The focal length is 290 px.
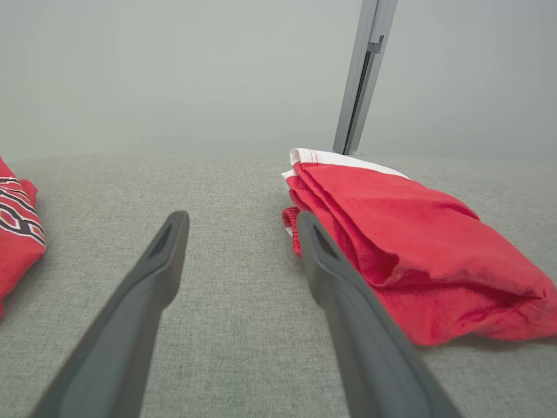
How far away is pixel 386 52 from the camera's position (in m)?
0.612

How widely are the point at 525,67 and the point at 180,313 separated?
86.2cm

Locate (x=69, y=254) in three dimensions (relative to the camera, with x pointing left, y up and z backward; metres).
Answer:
(0.169, -0.037, -0.213)

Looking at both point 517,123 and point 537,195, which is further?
point 517,123

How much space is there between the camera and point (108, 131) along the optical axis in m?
0.649

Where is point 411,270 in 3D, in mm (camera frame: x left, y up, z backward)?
(-70, -33, -158)

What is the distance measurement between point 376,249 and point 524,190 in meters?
0.319

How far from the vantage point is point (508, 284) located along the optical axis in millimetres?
166

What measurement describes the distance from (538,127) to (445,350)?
826mm

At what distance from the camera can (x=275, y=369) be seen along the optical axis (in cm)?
16.2

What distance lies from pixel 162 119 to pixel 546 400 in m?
0.720

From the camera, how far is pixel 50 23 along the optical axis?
0.507m

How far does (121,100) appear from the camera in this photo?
61.0 cm

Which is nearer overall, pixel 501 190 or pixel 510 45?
pixel 501 190

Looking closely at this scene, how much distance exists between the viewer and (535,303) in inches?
6.63

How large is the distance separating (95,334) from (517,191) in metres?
0.447

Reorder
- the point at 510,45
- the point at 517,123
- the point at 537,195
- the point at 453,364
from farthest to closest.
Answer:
the point at 517,123 > the point at 510,45 > the point at 537,195 > the point at 453,364

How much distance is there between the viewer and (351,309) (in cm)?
7.0

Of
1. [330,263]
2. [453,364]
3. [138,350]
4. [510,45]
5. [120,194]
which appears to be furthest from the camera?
[510,45]

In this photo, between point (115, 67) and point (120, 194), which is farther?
point (115, 67)

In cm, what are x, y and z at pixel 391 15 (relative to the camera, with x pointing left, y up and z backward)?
(-22.8, 39.1, -56.9)

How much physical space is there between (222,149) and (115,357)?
0.682 m

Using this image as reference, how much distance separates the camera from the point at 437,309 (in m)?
0.167
